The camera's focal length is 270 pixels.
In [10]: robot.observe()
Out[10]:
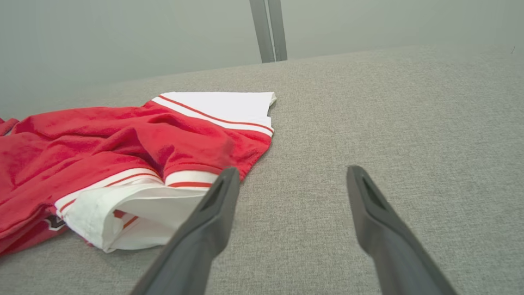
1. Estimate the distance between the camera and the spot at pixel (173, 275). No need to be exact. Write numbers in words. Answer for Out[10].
seven centimetres
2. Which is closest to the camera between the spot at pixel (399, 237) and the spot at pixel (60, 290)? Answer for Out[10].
the spot at pixel (399, 237)
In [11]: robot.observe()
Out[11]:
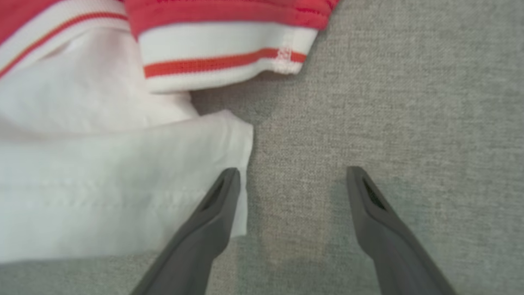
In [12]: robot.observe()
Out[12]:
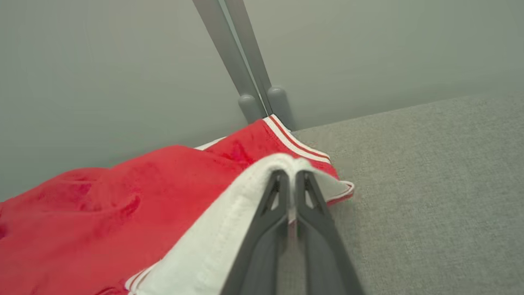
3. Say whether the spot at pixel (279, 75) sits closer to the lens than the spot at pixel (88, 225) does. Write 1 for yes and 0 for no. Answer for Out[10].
0
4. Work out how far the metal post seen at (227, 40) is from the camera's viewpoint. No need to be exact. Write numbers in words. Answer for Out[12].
fifty centimetres
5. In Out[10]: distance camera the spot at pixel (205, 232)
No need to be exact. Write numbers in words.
eight centimetres
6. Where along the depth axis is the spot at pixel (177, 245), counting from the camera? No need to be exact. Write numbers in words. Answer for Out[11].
seven centimetres
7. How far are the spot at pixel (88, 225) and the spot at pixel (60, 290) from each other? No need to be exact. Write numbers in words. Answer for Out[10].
eight centimetres
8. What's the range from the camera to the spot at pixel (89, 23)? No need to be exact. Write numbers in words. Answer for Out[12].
forty-eight centimetres
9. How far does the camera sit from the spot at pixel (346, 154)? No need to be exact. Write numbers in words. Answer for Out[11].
eleven centimetres
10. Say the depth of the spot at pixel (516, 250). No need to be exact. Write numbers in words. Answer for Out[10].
seventeen centimetres
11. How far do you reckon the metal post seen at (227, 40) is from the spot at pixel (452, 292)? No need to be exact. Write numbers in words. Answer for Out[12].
forty-nine centimetres
